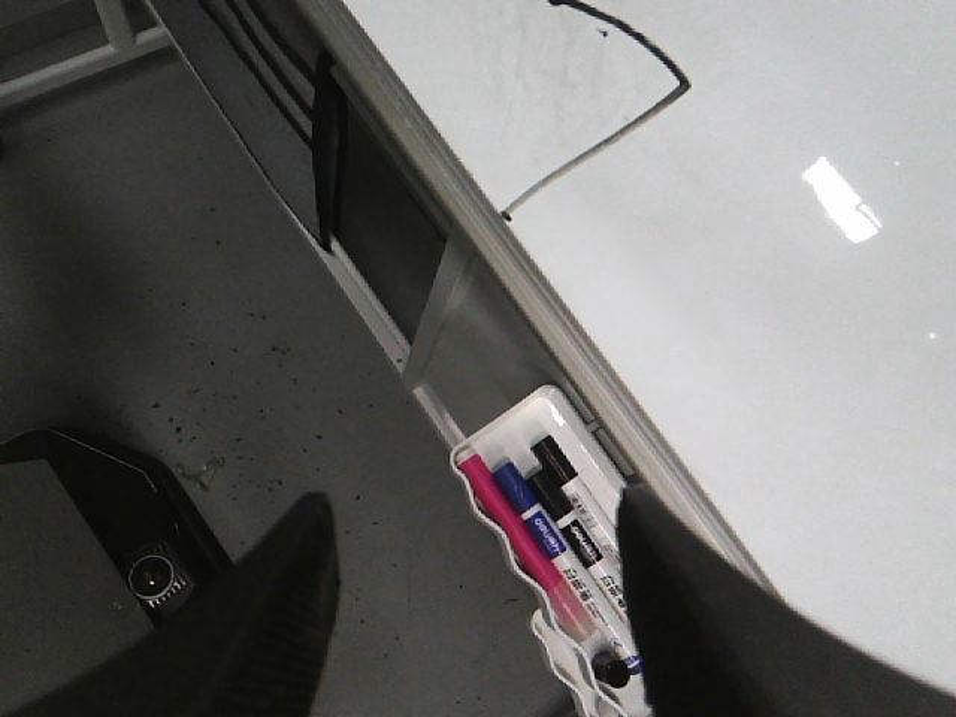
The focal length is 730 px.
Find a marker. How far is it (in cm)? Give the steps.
Position in the image: (575, 620)
Opposite edges: (462, 452), (588, 639)
Size in pixels = sqrt((588 - 462)^2 + (639 - 452)^2) = 225 px
Real size: about 13.4 cm
Depth = focal length * real size / size in pixels = 730 * 13.4 / 225 = 43.5 cm
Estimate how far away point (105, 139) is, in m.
1.20
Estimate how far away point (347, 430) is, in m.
1.12
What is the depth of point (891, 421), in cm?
26.8
